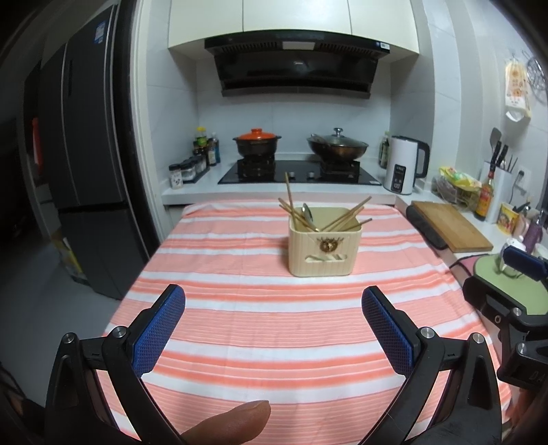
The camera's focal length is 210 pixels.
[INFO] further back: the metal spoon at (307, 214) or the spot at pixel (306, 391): The metal spoon at (307, 214).
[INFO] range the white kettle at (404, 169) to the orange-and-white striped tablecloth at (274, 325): 28.6in.
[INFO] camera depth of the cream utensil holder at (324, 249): 16.3in.
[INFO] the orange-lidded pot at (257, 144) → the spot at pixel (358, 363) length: 34.6in.
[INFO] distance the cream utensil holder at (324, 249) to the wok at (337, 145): 22.9in.
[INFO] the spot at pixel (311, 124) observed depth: 44.2in.
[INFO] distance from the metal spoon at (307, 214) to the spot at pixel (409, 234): 14.2in.
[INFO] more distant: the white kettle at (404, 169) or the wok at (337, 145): The wok.
